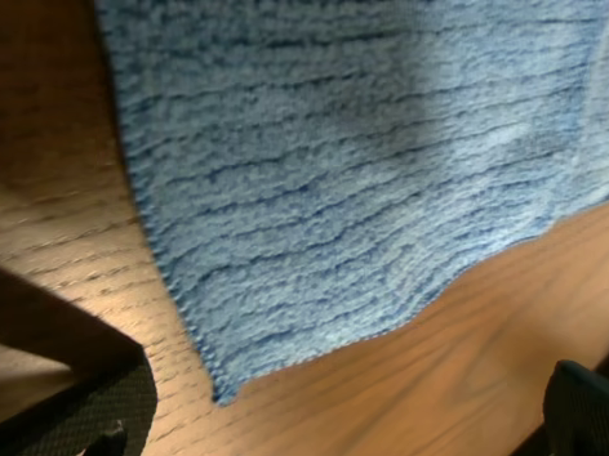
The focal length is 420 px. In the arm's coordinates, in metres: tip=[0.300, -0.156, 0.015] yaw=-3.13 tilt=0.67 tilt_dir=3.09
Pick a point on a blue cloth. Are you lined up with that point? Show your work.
Blue cloth: at (369, 137)
Where the gripper would land if lowered straight down: (280, 319)
Error right in the picture: about 0.030 m
Error up in the picture: about 0.046 m
Picture right, in the arm's axes = (cos(yaw), sin(yaw)) = (cos(-3.13), sin(-3.13)) = (-1.000, -0.012)
Picture up, in the arm's axes = (-sin(yaw), cos(yaw)) = (0.012, -1.000)
Move = error right * picture right + error up * picture up = 0.030 * (-1.000, -0.012) + 0.046 * (0.012, -1.000) = (-0.029, -0.046) m
Target = tip + move = (0.300, -0.156) + (-0.029, -0.046) = (0.271, -0.202) m
Distance to move = sqrt((-0.029)^2 + (-0.046)^2) = 0.054 m
Lined up (within 0.02 m)? 0.054 >= 0.02, so no
